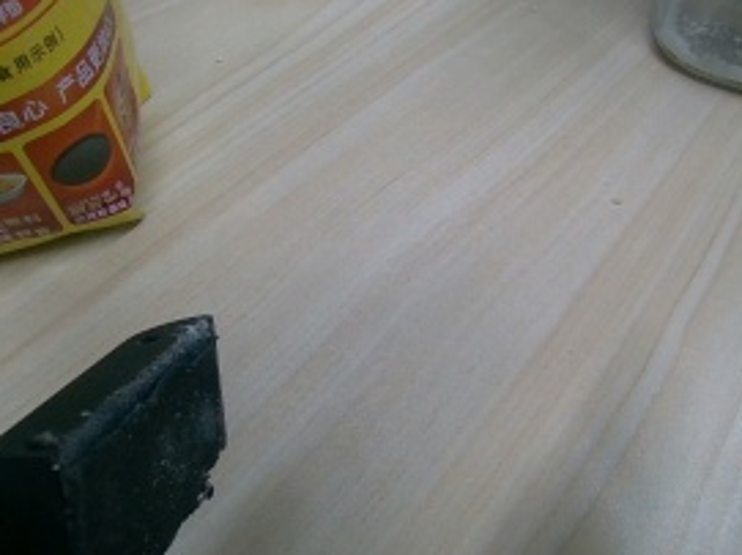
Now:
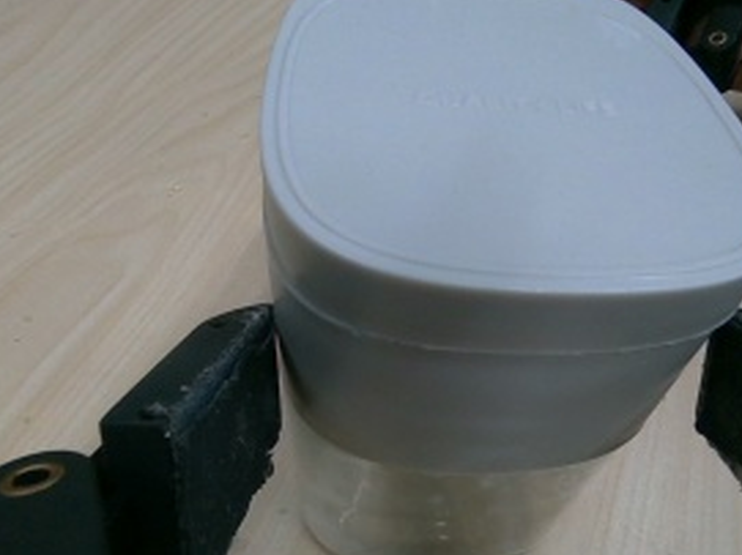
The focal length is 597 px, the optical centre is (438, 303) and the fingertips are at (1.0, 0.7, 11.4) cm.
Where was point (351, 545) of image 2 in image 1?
[682, 43]
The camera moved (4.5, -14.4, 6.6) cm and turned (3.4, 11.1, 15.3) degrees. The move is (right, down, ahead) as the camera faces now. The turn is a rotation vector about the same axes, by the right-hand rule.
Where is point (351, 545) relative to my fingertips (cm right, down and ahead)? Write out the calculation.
Same point in image 1: (682, 43)
Lens distortion: small
With the camera's turn undone = (682, 43) rotated by (-3.4, -11.1, -15.3) degrees = (487, 58)
Shift in y = 58 − 545 = -487 px
Pixels from centre = 58 − 303 = -245 px
Depth = (focal length × move down − pixels from centre × move ahead) ÷ shift = (597 × (-14.4) − (-245) × 6.6) ÷ (-487) = (-8596.8 − (-1617)) ÷ (-487) = -6979.8 ÷ (-487) = 14.3 cm
Right of the camera = (x − centre x) × depth ÷ focal length = (351 − 438) × 14.3 ÷ 597 = -2.1 cm
Down from the camera = (y − centre y) × depth ÷ focal length = (545 − 303) × 14.3 ÷ 597 = 5.8 cm
From the fingertips = (right, down, depth) − fingertips = (-2.1, 5.8, 14.3) − (1.0, 0.7, 11.4) = (-3.1, 5.1, 2.9) cm
Between the fingers? no
